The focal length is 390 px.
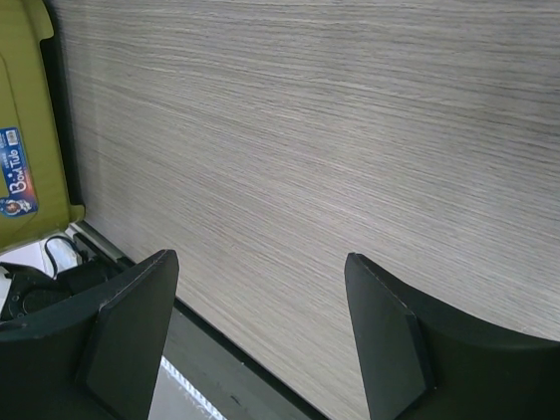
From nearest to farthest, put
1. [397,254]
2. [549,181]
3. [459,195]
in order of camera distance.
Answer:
[549,181], [459,195], [397,254]

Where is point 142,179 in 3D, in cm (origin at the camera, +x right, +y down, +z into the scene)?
(-15.9, -3.5, 44.7)

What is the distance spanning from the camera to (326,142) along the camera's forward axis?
0.879 ft

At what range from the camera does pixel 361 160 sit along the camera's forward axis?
0.834 feet

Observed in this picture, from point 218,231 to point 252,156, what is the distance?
0.095 m

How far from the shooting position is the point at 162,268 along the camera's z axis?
127 millimetres

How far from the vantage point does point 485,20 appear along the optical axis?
0.618ft

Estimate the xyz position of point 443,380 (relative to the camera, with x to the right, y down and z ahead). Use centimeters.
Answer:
(2.8, 3.0, 6.8)

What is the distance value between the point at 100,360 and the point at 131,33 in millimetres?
382

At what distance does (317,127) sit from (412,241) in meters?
0.098

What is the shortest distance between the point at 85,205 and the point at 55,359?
582 mm

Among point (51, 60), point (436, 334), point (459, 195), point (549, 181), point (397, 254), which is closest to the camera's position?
point (436, 334)

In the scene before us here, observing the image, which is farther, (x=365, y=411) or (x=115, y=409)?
(x=365, y=411)

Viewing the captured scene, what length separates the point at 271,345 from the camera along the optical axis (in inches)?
14.74

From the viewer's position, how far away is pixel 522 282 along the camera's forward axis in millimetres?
212

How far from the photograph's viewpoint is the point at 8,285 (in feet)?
1.525

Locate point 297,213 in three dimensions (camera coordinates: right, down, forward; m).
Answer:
(0.013, 0.003, 0.304)

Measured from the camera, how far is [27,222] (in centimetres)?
51.8

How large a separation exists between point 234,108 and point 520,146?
0.204 meters

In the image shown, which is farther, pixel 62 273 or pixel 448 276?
pixel 62 273

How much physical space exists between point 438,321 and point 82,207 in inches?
23.66

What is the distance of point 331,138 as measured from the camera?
264mm
